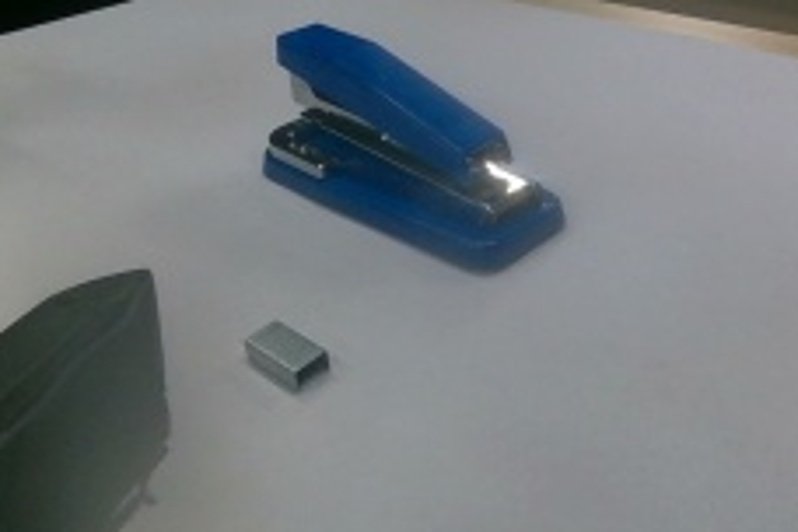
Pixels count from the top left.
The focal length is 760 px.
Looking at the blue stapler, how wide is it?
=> 57 mm.
